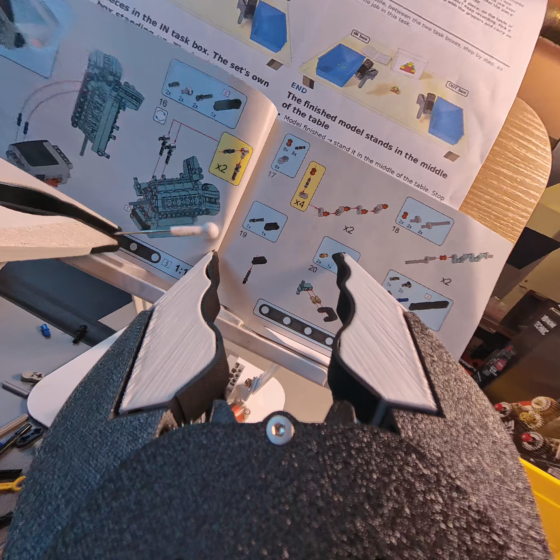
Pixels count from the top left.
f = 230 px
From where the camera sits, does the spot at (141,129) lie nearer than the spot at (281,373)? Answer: yes
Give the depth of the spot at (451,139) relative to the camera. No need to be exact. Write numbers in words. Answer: fifteen centimetres
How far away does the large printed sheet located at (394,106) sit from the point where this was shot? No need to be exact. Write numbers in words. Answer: fifteen centimetres
